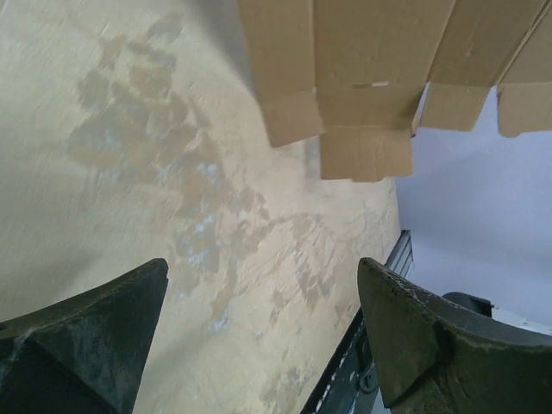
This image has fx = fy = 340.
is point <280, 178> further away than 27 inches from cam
no
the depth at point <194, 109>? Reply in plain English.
It's 8.4 inches away.
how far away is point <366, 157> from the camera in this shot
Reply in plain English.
It's roughly 12.9 inches from the lens.
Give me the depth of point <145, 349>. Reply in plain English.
Around 4.9 inches.
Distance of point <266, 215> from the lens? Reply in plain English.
Looks like 11.0 inches.
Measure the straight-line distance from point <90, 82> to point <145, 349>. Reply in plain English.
I get 4.9 inches.
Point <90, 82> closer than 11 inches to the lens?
yes
